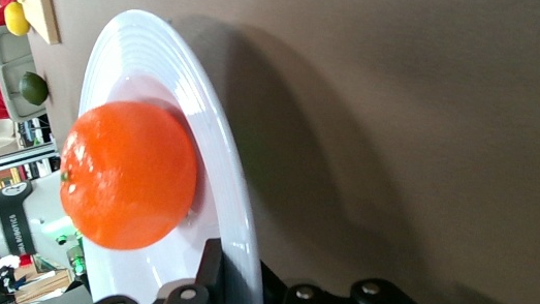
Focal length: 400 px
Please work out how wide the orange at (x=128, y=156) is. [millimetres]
65 mm
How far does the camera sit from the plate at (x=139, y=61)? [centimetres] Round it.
20 cm
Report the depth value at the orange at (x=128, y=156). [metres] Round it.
0.18 m
